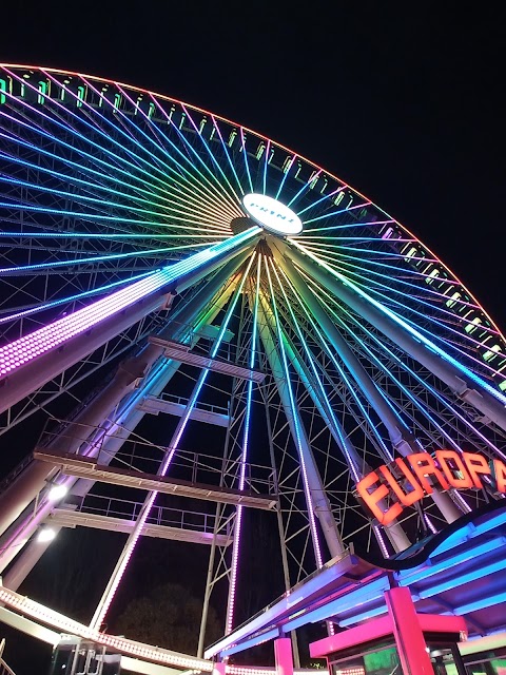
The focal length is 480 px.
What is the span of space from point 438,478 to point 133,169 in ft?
44.7

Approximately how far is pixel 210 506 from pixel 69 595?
365 inches

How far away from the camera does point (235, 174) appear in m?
18.5

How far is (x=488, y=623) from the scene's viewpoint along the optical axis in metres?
8.39

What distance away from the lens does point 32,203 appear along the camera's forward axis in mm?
14156

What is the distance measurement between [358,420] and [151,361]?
6.37 meters

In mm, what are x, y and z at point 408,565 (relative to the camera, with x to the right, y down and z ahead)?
(1920, 2818, 5965)

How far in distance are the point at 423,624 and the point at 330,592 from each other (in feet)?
4.48

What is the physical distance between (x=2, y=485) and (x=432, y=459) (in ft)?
31.3

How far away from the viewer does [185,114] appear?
60.6 feet

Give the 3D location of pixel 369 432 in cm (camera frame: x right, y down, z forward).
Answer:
(342, 280, 1419)

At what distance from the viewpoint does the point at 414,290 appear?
19.4 metres

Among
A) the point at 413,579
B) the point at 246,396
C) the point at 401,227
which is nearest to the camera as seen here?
the point at 413,579

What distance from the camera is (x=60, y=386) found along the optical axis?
1115 cm

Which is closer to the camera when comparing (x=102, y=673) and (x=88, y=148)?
(x=102, y=673)

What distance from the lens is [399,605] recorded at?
5.88m

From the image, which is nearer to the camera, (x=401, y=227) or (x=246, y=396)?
(x=246, y=396)

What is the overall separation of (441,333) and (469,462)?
8391 mm

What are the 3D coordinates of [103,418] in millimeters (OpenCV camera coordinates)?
(-3575, 1933, 11578)

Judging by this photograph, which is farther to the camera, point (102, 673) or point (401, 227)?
point (401, 227)

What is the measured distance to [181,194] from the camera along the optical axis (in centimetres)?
1681

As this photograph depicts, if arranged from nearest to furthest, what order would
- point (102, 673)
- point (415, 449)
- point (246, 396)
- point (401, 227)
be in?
point (102, 673) → point (415, 449) → point (246, 396) → point (401, 227)

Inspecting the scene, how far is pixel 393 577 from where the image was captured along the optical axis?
20.2 ft
